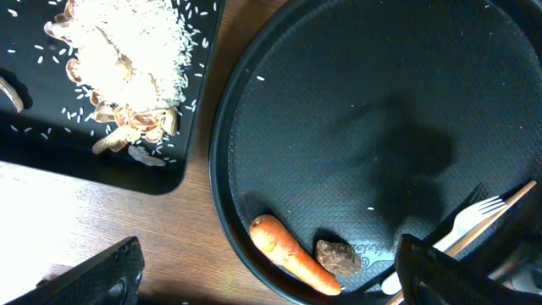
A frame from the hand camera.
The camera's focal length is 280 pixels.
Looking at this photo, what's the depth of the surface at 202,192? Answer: Close to 27.7 cm.
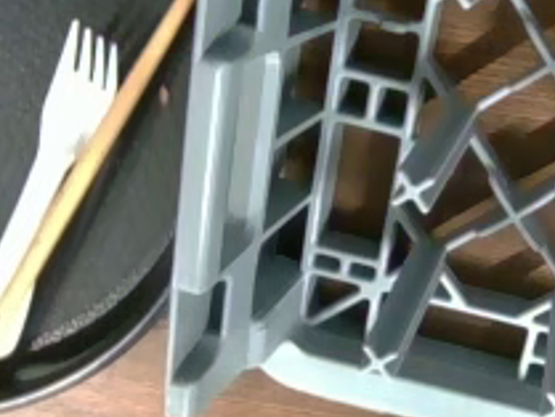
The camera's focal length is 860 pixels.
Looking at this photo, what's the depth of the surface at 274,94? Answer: Close to 25.7 cm.
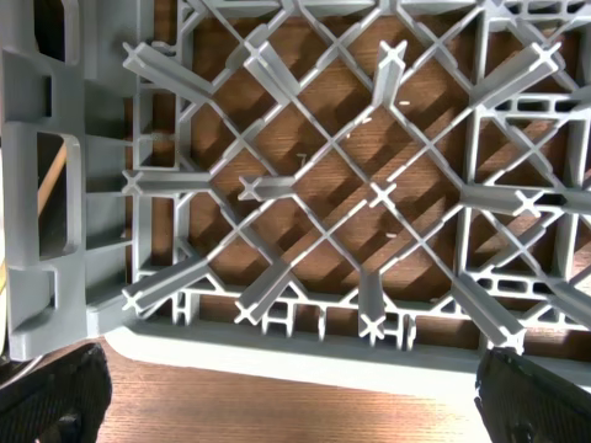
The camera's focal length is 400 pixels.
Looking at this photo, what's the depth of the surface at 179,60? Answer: Close to 24.2 cm.
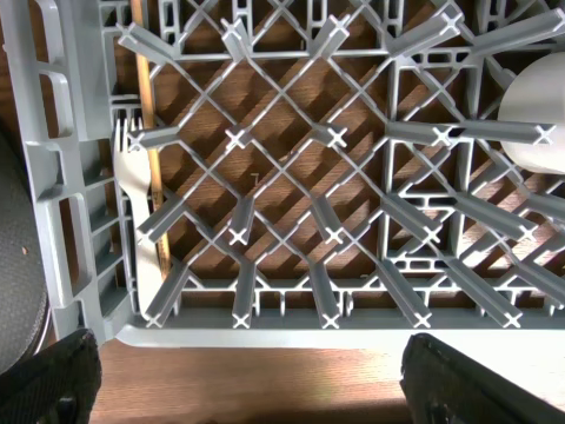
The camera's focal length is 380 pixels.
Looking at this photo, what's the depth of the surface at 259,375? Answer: Close to 34.6 cm.
